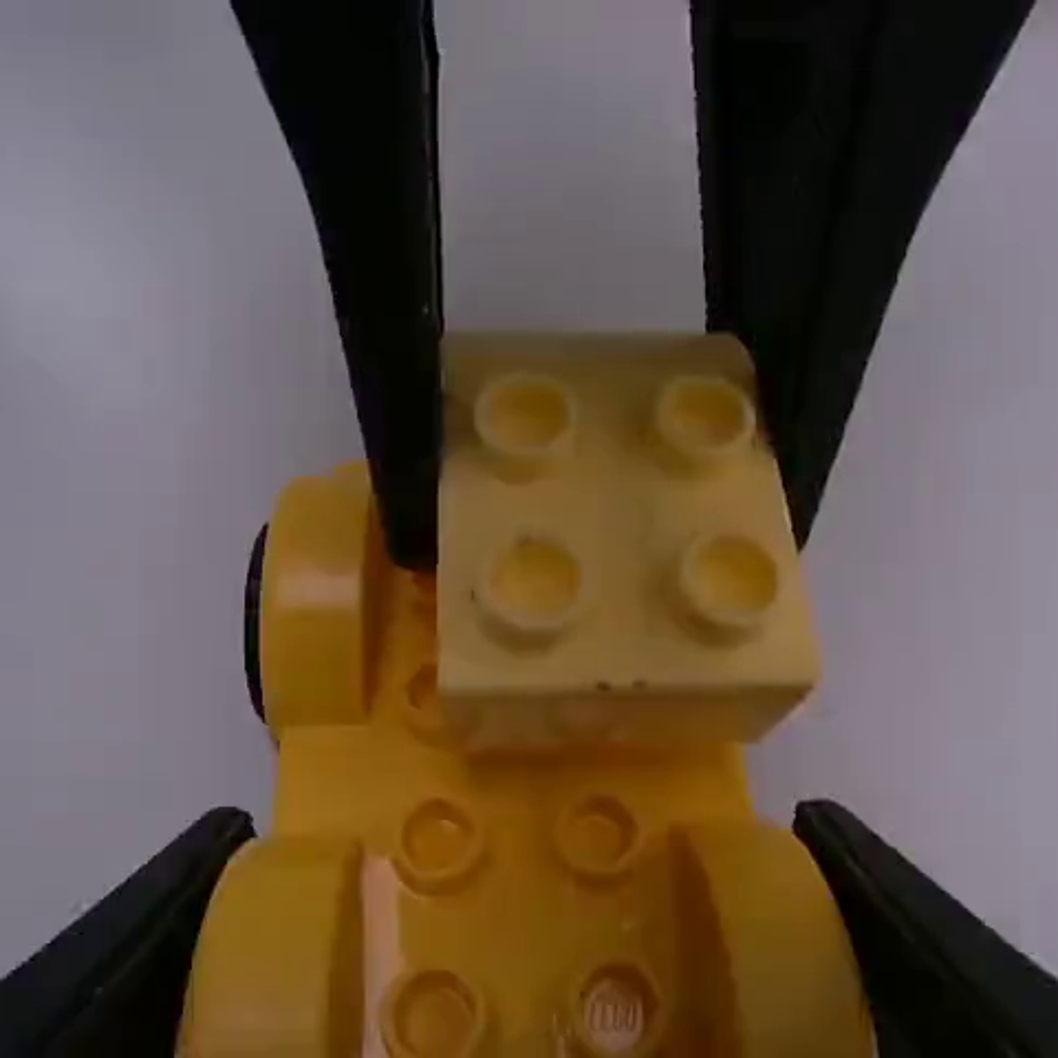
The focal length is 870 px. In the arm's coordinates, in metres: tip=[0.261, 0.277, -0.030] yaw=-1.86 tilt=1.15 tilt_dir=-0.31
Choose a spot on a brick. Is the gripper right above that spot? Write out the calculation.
Brick: pixel (627, 530)
Where the gripper would land: (535, 856)
Gap right in the image: about 0.007 m
Gap up in the image: about 0.016 m
Image right, in the arm's axes = (cos(yaw), sin(yaw)) = (cos(-1.86), sin(-1.86)) = (-0.285, -0.958)
Image up, in the arm's axes = (-sin(yaw), cos(yaw)) = (0.958, -0.285)
Move = gap right * image right + gap up * image up = 0.007 * (-0.285, -0.958) + 0.016 * (0.958, -0.285) = (0.013, -0.011) m
Goal = tip + move = (0.261, 0.277) + (0.013, -0.011) = (0.274, 0.266) m
Distance to move = sqrt(0.013^2 + (-0.011)^2) = 0.017 m
Lined up (within 0.02 m)? 0.017 < 0.02, so yes
